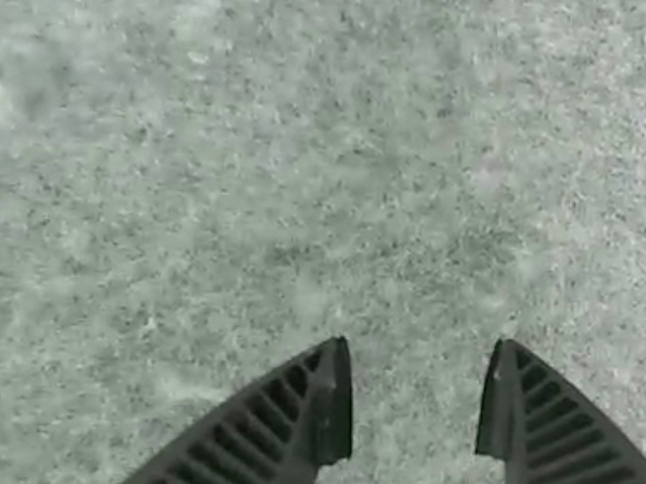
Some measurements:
How far from the camera would you say point (343,198) is? approximately 190 millimeters
For this image, determine the depth of point (62,93). approximately 185 millimeters
If I'm looking through this camera, how far away is point (54,35)? approximately 187 millimeters
